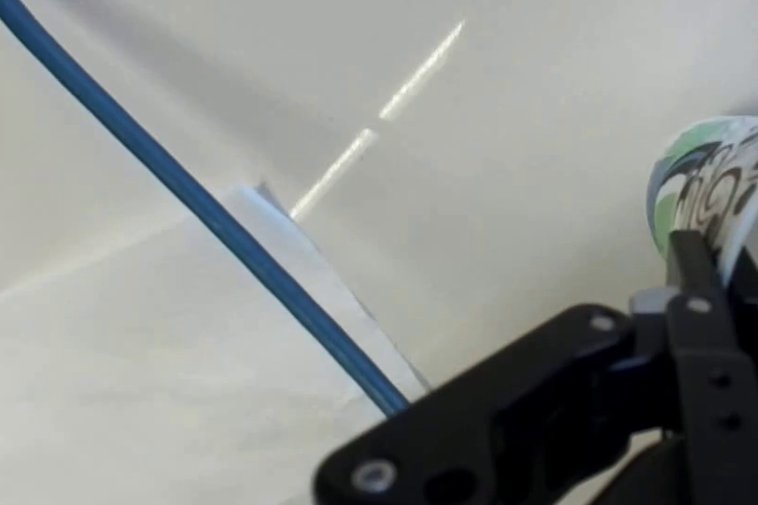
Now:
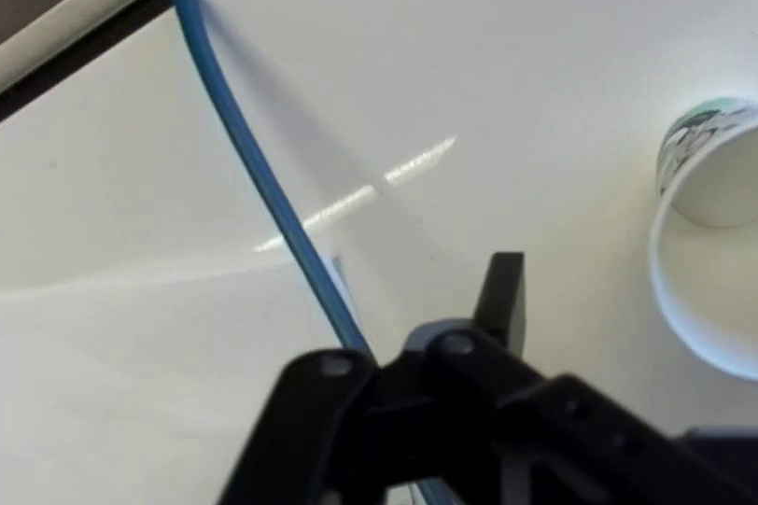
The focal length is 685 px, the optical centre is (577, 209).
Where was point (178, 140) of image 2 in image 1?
[38, 98]
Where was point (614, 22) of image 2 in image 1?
out of view
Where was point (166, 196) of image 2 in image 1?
[58, 163]
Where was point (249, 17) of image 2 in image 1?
out of view
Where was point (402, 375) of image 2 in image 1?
on the gripper
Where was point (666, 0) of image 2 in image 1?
out of view
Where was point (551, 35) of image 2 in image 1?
out of view
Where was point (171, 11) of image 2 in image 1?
out of view
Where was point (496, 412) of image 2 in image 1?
on the gripper
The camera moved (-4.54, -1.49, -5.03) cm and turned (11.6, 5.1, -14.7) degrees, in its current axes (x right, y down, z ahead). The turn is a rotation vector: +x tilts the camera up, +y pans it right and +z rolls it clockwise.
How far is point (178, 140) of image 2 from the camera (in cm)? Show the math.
Same point in image 1: (38, 98)
Lens distortion: small
Without the rotation = (38, 98) rotated by (-11.6, -5.1, 14.7) degrees = (-16, 87)
Disparity in x = -16 - 178 = -194 px
Pixels from centre = -16 - 577 = -593 px
Depth = (focal length * move right - pixels from centre * move ahead) / disparity = (685 * (-4.54) - (-593) * (-5.03)) / (-194) = (-3109.9 - 2982.79) / (-194) = -6092.69 / (-194) = 31.4 cm
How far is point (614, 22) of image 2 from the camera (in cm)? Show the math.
Same point in image 1: out of view, so can't triangulate
Depth: about 29.1 cm
